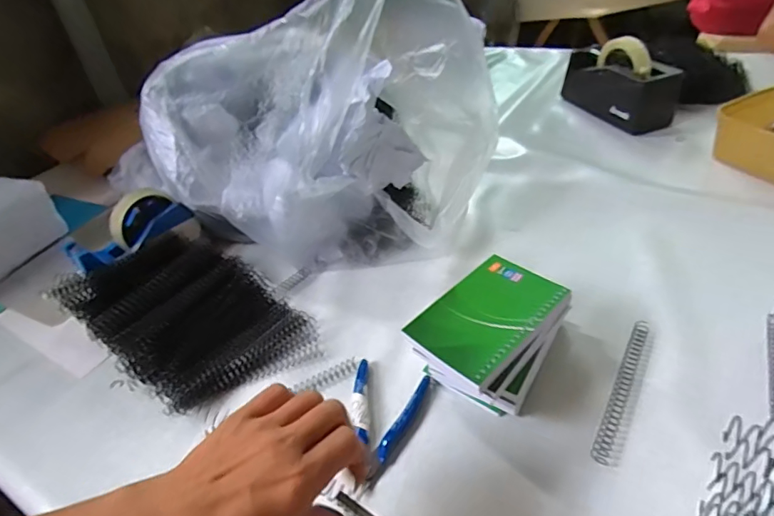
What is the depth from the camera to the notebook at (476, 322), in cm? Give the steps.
Edges: (440, 362), (532, 272)
Real span parallel to the image plane ≈ 10.9 cm
Span in the image = √((532 − 440)² + (362 − 272)²) = 129 px
Focal length ≈ 480 px
Depth = focal length × real span ÷ span in the image = 480 × 10.9 ÷ 129 = 40.6 cm
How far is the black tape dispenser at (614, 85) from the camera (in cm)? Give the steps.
Edges: (570, 55), (676, 107)
Real span parallel to the image plane ≈ 20.3 cm
Span in the image = √((676 − 570)² + (107 − 55)²) = 118 px
Depth = focal length × real span ÷ span in the image = 480 × 20.3 ÷ 118 = 82.6 cm
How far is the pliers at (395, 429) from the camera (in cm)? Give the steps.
Edges: (431, 375), (365, 485)
Real span parallel to the image plane ≈ 11.2 cm
Span in the image = √((431 − 365)² + (485 − 375)²) = 128 px
Depth = focal length × real span ÷ span in the image = 480 × 11.2 ÷ 128 = 42.0 cm
